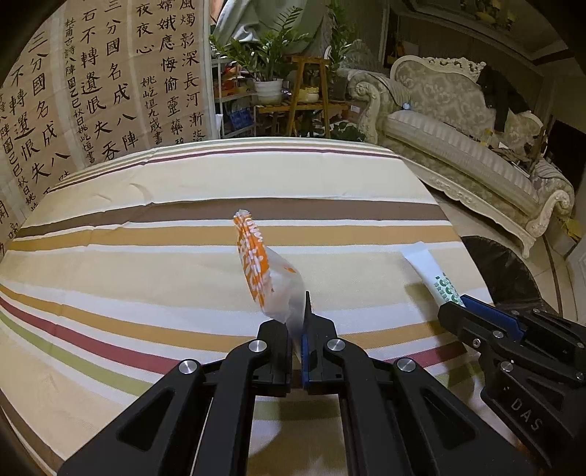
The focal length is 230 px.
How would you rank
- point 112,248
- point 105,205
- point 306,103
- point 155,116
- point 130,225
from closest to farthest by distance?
point 112,248
point 130,225
point 105,205
point 155,116
point 306,103

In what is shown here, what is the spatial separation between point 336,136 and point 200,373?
58.09 inches

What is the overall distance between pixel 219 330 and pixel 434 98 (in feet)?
7.15

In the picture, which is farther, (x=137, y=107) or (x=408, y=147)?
(x=408, y=147)

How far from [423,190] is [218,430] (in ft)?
1.02

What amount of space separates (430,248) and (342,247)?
3.53 inches

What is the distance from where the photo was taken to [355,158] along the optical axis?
30.0 cm

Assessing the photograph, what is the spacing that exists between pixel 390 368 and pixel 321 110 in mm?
1345

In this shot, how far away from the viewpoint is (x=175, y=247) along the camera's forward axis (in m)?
0.17

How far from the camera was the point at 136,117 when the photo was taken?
587 millimetres

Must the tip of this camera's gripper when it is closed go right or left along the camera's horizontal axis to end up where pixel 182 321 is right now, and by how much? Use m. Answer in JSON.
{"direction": "left", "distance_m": 0.076}

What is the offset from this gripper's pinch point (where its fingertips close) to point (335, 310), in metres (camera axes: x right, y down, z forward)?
(0.027, 0.008, 0.014)

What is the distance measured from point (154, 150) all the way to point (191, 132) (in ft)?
2.12

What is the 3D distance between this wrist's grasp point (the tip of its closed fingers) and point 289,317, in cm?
4.0

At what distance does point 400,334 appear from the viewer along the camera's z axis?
0.433 feet

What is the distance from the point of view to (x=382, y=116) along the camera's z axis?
1278 mm

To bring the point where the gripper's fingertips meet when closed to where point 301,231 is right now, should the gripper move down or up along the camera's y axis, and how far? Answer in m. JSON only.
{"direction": "up", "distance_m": 0.047}

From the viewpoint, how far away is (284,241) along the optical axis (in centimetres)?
18.5

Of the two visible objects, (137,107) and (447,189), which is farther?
(447,189)

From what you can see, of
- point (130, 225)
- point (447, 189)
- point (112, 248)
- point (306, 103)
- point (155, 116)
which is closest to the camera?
point (112, 248)

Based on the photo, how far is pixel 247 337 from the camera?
12.9 cm

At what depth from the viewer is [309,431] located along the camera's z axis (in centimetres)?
9.2

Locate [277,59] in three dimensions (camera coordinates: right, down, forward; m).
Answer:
(-0.100, -0.998, 0.885)

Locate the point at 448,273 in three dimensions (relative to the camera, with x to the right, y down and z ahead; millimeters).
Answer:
(136, 24, 166)

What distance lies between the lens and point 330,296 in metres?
0.15

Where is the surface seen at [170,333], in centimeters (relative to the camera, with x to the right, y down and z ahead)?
(-8.4, 5.8, 12.5)

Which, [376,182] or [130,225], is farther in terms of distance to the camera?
[376,182]
